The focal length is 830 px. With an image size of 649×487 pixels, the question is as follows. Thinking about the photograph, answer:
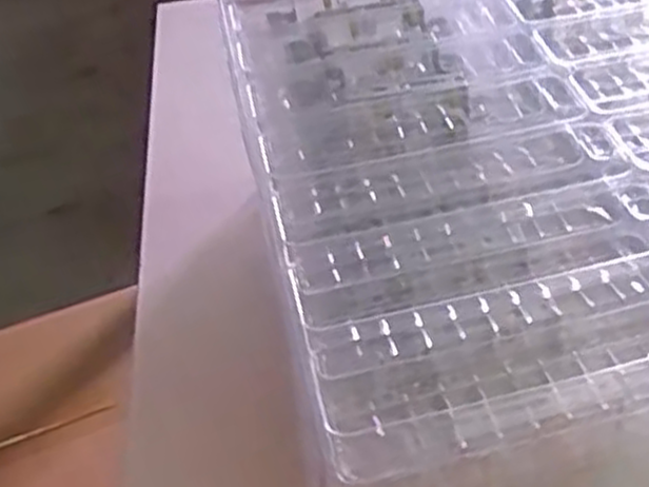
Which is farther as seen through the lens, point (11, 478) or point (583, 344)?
point (11, 478)

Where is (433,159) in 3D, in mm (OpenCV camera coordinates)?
(61, -46, 455)

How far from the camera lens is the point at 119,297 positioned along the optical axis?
3.411ft

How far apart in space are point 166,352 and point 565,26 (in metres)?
0.36

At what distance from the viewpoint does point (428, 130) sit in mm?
478

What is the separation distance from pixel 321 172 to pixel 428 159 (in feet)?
0.19

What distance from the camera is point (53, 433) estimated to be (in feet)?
2.94

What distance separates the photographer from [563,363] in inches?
13.35

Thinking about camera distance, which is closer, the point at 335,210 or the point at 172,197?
the point at 335,210

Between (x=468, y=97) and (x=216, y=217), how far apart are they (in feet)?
0.98

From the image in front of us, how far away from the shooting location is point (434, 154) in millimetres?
457

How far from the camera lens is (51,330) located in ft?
3.36

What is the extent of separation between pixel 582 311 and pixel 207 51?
651 millimetres

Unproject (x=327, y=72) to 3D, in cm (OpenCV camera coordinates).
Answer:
(0.4, -10.3, 51.2)

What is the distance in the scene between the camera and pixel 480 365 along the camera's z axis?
0.34 m

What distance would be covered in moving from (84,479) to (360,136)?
578 millimetres

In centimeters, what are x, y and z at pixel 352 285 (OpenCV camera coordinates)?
(1.4, 1.9, 38.5)

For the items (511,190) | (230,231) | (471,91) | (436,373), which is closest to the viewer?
(436,373)

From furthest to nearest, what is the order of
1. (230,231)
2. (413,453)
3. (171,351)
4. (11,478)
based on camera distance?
(11,478) > (230,231) > (171,351) > (413,453)

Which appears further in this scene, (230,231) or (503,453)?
(230,231)

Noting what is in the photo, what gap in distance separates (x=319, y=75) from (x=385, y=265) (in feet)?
0.56

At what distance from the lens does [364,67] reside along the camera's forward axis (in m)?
0.51

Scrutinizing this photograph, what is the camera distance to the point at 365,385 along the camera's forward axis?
33.7cm
